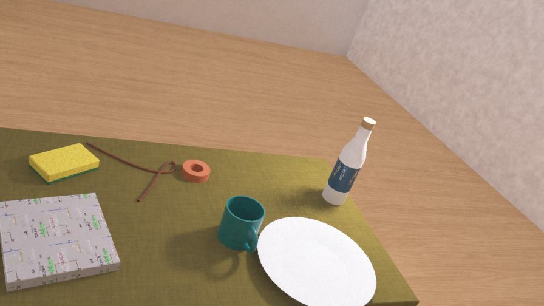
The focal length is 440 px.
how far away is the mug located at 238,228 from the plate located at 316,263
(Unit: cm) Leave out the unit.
18.3
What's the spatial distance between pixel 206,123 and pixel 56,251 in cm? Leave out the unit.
196.8
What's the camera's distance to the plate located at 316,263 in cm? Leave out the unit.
90.4
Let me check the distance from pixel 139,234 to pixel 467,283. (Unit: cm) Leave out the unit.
182.4
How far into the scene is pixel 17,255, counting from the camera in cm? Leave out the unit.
68.7
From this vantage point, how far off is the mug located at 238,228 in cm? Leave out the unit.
84.3
